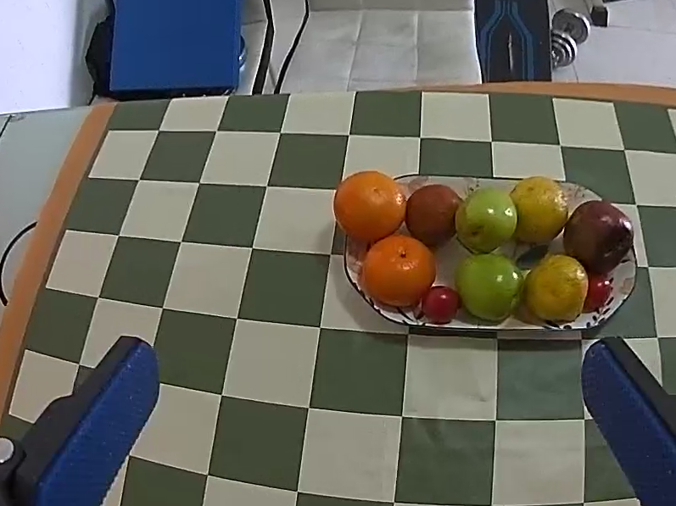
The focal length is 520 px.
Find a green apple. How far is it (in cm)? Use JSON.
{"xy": [488, 219], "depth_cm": 42.7}
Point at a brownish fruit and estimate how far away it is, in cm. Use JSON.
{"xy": [597, 234], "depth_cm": 42.5}
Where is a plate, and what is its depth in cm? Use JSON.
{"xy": [356, 249], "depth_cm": 47.4}
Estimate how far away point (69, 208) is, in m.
0.558
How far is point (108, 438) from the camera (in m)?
0.083
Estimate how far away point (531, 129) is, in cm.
58.2
